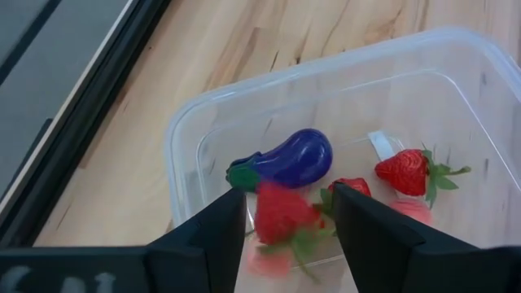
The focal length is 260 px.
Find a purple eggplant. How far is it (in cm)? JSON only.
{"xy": [292, 159], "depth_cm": 17.6}
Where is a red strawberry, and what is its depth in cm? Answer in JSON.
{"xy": [284, 213], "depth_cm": 16.5}
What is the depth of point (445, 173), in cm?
16.8
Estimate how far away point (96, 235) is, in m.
0.200
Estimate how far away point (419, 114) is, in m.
0.215
